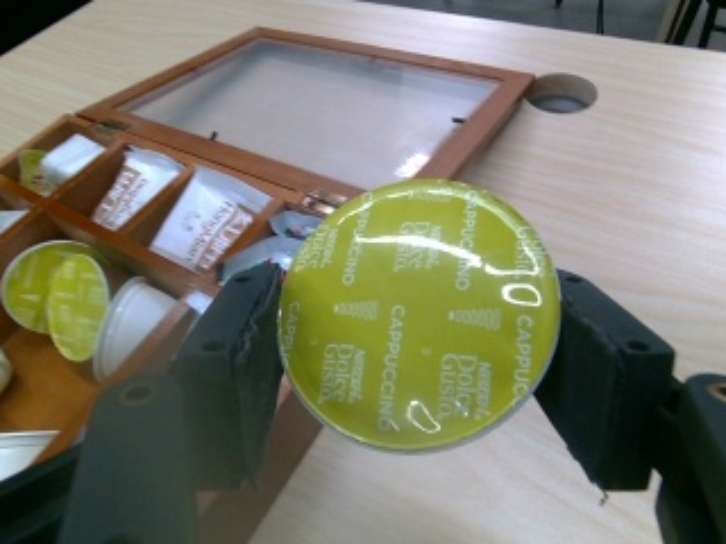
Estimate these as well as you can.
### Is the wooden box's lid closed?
No, the lid is open and lying back on the table.

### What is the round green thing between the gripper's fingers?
A Dolce Gusto cappuccino capsule

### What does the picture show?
A dark gripper holds a coffee capsule above a light wooden table, next to an open compartment box of capsules and packets.

### Say the depth of the table located at (722, 191). Report lengths in inches.
around 11.0 in

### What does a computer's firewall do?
It filters network traffic to block unwanted connections.

